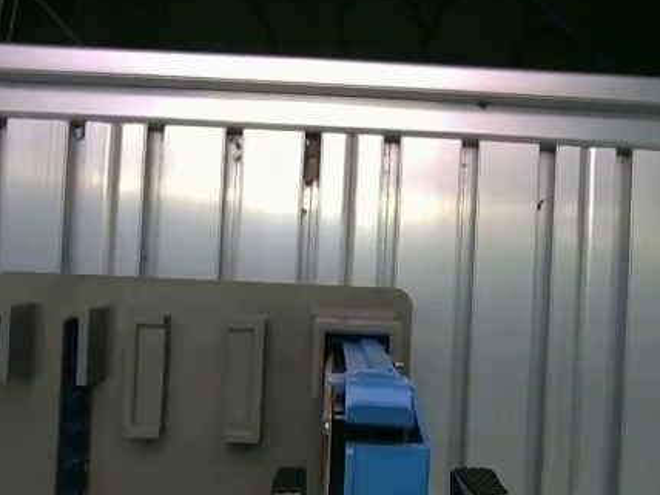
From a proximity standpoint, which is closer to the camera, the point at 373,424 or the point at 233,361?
the point at 373,424

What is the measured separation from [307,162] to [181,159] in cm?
6.4

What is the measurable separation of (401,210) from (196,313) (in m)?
0.114

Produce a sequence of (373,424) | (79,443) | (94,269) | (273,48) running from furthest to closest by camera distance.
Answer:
(273,48) > (94,269) > (79,443) > (373,424)

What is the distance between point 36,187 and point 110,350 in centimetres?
9.2

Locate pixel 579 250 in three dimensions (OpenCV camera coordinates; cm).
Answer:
(12.8, 0.2, 31.1)

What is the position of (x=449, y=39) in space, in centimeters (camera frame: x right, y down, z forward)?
(22.6, -39.3, 115.6)

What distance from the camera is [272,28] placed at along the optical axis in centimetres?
116.2

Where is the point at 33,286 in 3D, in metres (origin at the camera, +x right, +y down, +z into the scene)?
(-0.145, 0.019, 0.300)

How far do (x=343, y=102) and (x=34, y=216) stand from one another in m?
0.166

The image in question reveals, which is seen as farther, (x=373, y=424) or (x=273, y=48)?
(x=273, y=48)

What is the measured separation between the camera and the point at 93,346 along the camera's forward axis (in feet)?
0.922

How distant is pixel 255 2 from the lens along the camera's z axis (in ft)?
3.819

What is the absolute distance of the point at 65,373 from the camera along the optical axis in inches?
10.81

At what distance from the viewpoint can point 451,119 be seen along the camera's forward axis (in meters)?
0.312

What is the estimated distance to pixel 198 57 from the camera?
31.2 cm

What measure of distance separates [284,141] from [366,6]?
3.090 ft

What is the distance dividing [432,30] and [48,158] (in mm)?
980

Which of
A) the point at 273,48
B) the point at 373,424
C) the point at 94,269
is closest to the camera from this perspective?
the point at 373,424

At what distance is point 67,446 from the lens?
0.277 m

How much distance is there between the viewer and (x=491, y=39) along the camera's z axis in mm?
1155

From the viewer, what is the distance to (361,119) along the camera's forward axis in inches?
12.26
